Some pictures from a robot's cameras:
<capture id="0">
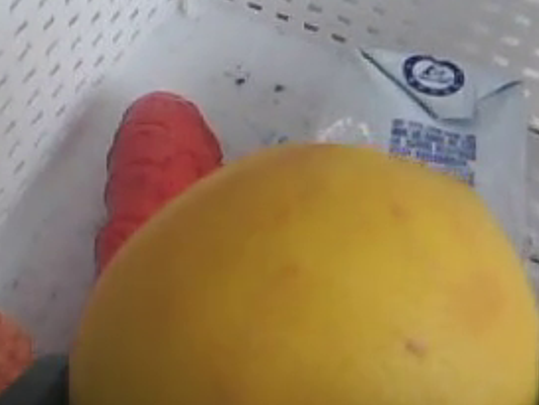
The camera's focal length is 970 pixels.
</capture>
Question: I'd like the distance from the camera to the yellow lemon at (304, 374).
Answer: approx. 9.0 cm

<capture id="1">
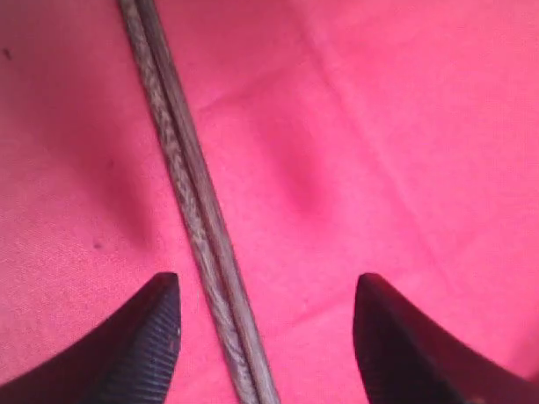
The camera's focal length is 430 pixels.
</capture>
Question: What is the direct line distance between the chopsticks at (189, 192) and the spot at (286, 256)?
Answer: approx. 3.6 cm

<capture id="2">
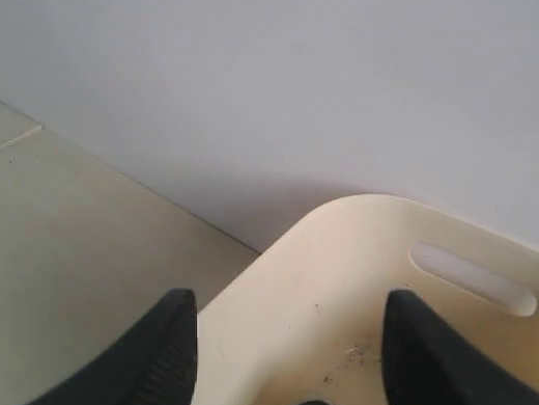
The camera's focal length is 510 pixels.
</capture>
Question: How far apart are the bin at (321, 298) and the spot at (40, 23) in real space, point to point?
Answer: approx. 38.3 cm

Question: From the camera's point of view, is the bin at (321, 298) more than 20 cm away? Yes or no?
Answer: yes

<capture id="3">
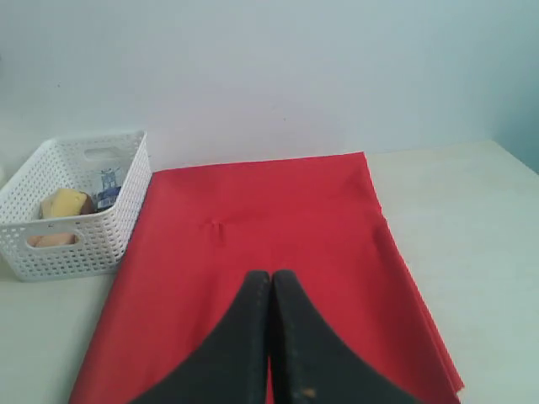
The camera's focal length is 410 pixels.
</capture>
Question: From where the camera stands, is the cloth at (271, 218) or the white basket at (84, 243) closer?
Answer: the white basket

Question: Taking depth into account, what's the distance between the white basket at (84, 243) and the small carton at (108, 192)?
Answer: approx. 10.1 cm

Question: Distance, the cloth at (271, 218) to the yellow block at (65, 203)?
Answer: approx. 25.0 cm

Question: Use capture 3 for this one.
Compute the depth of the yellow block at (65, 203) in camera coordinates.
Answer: approx. 51.0 cm

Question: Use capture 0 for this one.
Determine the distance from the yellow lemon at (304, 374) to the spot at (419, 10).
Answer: approx. 18.1 cm

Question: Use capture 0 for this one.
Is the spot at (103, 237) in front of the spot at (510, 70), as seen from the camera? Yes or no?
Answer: yes

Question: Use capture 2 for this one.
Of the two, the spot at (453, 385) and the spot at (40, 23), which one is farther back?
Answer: the spot at (40, 23)

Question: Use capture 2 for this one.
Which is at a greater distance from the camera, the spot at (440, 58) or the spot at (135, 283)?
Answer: the spot at (135, 283)

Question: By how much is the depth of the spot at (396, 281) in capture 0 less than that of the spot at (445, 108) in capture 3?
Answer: 53.0 cm

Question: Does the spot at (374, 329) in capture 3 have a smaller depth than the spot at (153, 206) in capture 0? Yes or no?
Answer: no

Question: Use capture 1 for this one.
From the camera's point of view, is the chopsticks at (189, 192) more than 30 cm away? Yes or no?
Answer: no

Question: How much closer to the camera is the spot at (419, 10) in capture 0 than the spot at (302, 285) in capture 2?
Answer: 6.4 cm

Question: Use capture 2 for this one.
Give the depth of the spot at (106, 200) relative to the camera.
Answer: approx. 55.3 cm

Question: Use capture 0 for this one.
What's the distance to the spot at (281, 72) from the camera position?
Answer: approx. 27.3 cm

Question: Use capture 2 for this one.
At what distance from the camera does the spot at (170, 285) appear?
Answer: approx. 45.8 cm

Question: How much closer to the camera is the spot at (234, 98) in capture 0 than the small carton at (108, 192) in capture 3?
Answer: 26.5 cm

